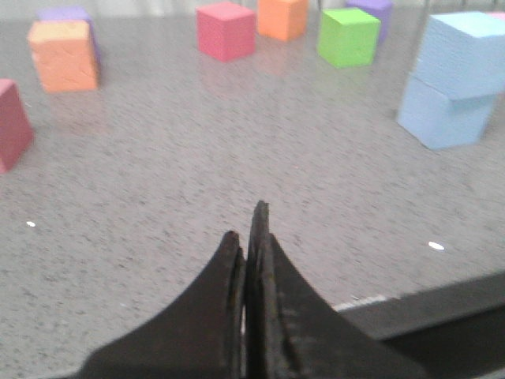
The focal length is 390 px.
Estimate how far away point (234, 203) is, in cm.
32.4
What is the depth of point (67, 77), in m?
0.460
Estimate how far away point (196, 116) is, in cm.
43.6
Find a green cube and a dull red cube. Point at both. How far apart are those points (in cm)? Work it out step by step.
Green cube: at (349, 31), depth ≈ 53.3 cm
Dull red cube: at (225, 24), depth ≈ 52.7 cm
Difference across the image ≈ 17.0 cm
Depth difference = 53.3 - 52.7 = 0.6 cm
Total distance = √(difference across the image² + depth difference²) = √(17.0² + 0.6²) = 17.0 cm
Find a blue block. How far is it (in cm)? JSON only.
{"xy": [461, 51], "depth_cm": 34.2}
